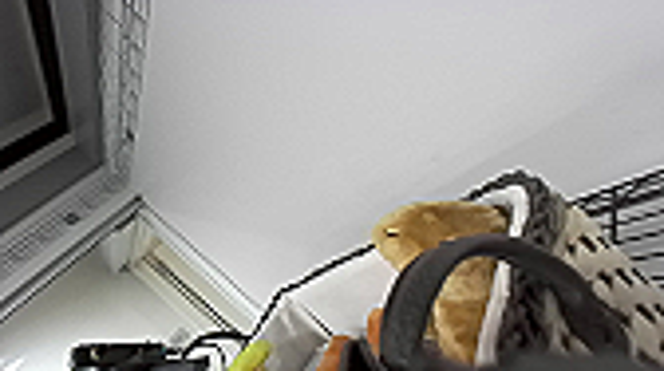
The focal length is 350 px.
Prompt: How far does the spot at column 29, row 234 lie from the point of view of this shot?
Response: Roughly 117.8 cm

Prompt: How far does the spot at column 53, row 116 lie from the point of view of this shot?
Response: Roughly 129.0 cm

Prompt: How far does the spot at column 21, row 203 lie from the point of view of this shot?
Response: Roughly 119.4 cm

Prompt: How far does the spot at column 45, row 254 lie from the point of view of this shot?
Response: Roughly 117.4 cm

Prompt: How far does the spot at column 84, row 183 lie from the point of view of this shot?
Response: Roughly 129.3 cm

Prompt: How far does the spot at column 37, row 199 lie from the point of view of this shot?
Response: Roughly 121.9 cm

